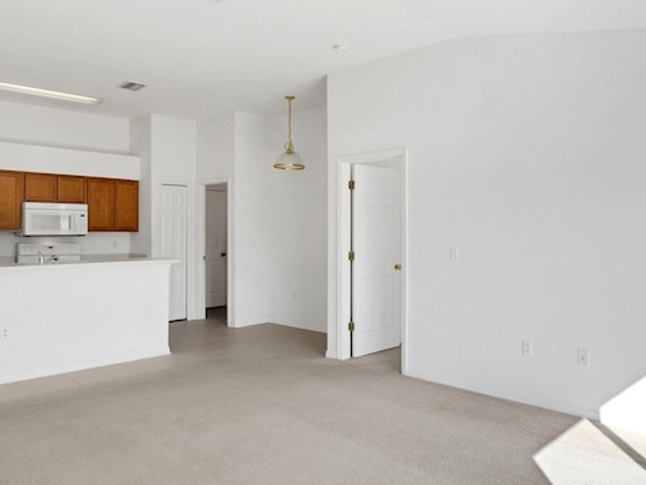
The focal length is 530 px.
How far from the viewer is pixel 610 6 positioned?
3.22 m

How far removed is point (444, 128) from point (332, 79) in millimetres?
1505

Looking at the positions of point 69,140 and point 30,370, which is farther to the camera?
point 69,140

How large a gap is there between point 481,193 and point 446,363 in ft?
4.92

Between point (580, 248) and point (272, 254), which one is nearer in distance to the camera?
point (580, 248)

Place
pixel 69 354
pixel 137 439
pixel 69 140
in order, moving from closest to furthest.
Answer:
1. pixel 137 439
2. pixel 69 354
3. pixel 69 140

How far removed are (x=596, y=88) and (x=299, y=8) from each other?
7.23 ft

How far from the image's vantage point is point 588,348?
377 cm

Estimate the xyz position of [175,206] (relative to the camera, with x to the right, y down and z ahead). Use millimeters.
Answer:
(-2147, -528, 7852)

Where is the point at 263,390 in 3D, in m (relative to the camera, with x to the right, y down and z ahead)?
(-0.49, 1.23, 4.50)

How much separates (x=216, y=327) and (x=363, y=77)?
4034 mm

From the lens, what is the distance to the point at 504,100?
13.6ft

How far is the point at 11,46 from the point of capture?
4788mm

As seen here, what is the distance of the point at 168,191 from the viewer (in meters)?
7.78

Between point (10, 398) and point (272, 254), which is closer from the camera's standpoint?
point (10, 398)

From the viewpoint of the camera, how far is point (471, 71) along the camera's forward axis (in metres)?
4.34

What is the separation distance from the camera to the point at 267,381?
4775 mm

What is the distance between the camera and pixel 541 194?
156 inches

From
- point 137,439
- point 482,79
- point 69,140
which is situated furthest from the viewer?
point 69,140

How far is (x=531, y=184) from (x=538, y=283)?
2.49 feet

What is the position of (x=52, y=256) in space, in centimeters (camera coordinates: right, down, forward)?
(-353, 18, 711)

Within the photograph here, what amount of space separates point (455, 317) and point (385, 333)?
5.19 feet

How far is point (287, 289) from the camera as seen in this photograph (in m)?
7.56
